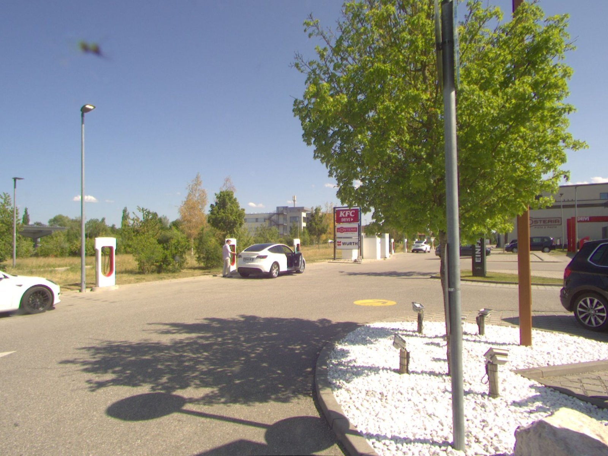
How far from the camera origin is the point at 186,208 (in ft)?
129

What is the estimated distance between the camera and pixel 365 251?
33.3 metres

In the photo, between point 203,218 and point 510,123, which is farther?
point 203,218

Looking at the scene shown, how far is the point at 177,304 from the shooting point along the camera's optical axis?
32.3 feet

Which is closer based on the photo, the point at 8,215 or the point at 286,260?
the point at 286,260

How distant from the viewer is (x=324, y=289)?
12.6m

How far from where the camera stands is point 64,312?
8746 mm

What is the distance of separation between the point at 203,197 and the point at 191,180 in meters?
2.66

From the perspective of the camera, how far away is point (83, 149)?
1264 cm

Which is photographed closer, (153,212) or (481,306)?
(481,306)

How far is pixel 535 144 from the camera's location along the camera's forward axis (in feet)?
11.1

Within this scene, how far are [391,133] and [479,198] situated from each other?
3.65 ft

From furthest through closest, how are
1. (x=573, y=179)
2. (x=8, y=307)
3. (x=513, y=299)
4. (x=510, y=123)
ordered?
(x=513, y=299) > (x=8, y=307) > (x=573, y=179) > (x=510, y=123)

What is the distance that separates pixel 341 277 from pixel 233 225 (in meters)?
14.3

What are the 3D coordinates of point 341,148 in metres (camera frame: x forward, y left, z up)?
(3.63, -0.36, 0.74)

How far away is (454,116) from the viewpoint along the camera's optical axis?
253 cm

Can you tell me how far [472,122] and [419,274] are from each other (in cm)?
1521

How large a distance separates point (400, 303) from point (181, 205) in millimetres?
33254

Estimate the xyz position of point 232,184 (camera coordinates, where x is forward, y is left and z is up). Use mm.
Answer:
(45534, 8821, 5173)

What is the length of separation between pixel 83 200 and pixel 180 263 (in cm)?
723

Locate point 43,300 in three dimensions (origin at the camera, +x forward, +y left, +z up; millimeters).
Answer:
(9154, 6572, -1755)

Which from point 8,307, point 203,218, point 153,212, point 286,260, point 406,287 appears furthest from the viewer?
point 153,212

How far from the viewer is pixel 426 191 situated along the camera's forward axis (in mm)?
3197
